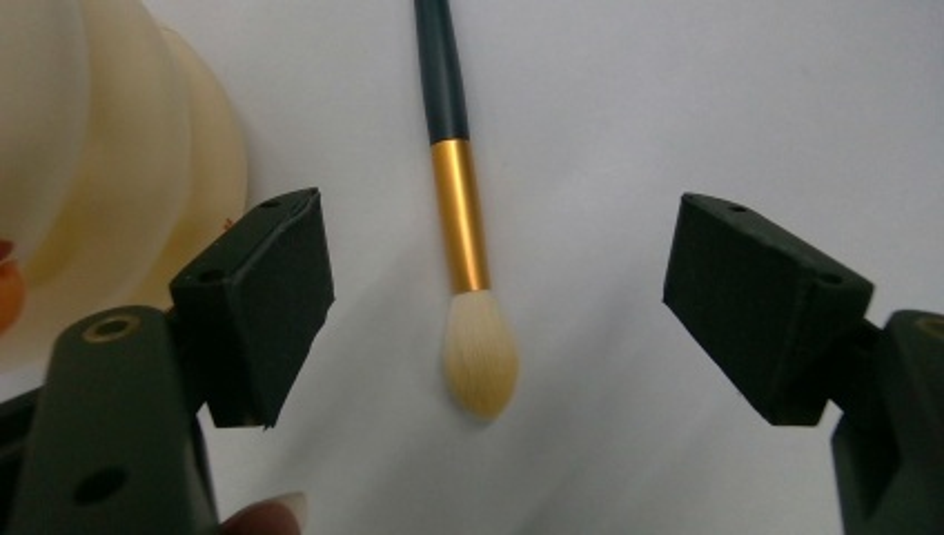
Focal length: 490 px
To grasp the gold ferrule, the gripper must open about 0.012 m.
Based on the photo, the length of the gold ferrule is estimated at 0.046 m.
